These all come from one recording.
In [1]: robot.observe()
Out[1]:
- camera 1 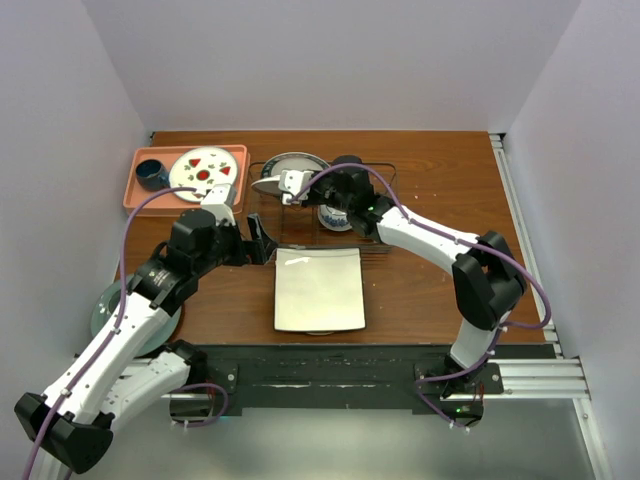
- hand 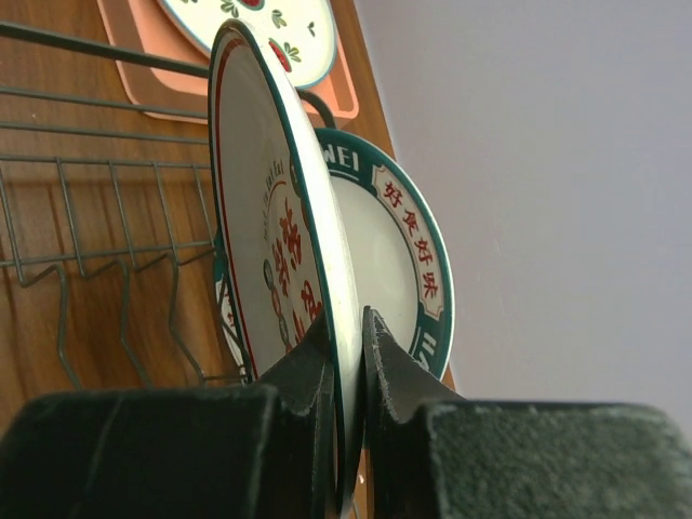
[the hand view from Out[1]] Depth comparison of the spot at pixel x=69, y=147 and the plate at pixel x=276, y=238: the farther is the spot at pixel x=69, y=147.
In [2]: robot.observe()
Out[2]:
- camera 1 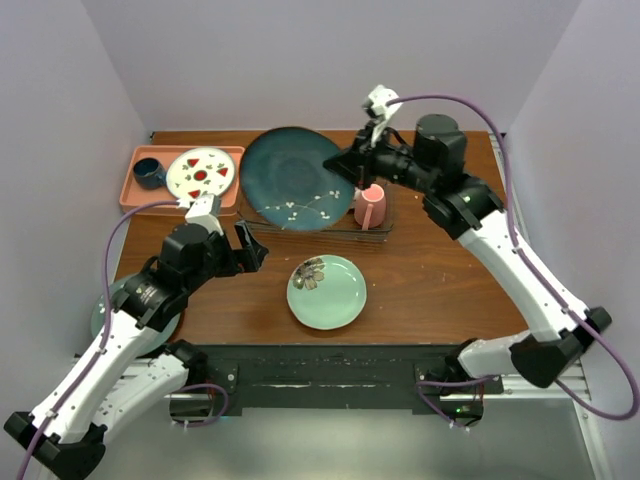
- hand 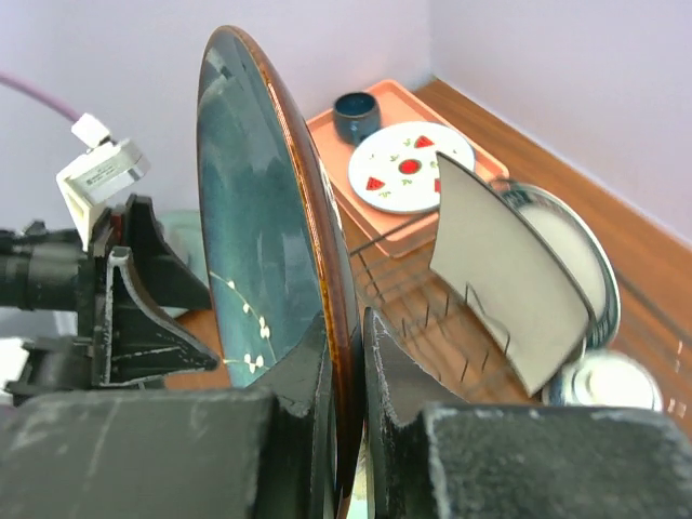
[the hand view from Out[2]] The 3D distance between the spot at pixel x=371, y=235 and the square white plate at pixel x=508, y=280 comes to eleven inches.
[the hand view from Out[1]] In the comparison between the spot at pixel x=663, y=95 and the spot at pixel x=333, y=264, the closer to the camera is the spot at pixel x=333, y=264.
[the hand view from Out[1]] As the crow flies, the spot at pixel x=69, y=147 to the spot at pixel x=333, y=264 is eleven inches.
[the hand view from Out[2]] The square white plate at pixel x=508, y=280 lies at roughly seventeen inches from the camera.
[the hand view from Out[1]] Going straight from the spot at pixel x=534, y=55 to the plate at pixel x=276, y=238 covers sixteen inches.
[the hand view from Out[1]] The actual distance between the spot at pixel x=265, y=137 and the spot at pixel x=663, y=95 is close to fifteen inches.
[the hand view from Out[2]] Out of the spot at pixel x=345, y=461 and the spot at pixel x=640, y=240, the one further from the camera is the spot at pixel x=640, y=240.
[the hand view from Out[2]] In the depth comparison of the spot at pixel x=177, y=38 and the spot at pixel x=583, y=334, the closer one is the spot at pixel x=583, y=334.
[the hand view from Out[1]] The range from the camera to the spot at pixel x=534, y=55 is seventeen inches.
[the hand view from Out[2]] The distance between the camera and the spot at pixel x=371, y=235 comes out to twenty-six inches.
